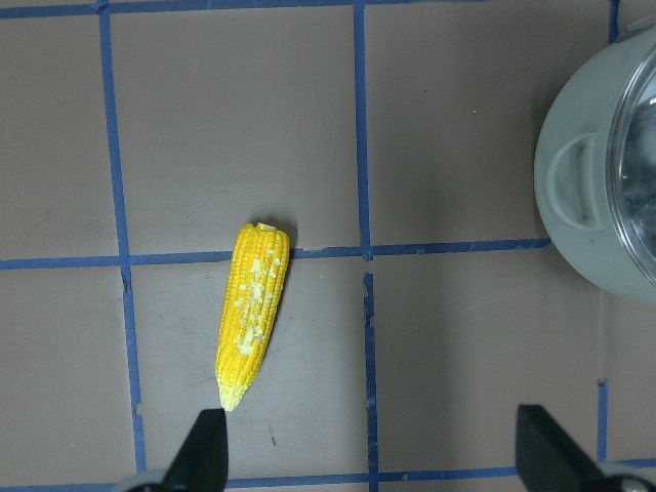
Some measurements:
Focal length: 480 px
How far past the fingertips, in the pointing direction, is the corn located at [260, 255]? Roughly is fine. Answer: 10 inches
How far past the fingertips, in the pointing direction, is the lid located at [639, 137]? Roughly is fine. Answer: 11 inches
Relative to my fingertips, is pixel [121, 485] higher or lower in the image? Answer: Lower
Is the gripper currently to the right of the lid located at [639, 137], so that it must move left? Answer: No
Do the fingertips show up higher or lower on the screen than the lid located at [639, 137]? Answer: Lower
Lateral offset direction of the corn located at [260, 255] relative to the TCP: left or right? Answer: Left
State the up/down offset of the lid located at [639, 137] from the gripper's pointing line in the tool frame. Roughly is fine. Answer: 5 inches up
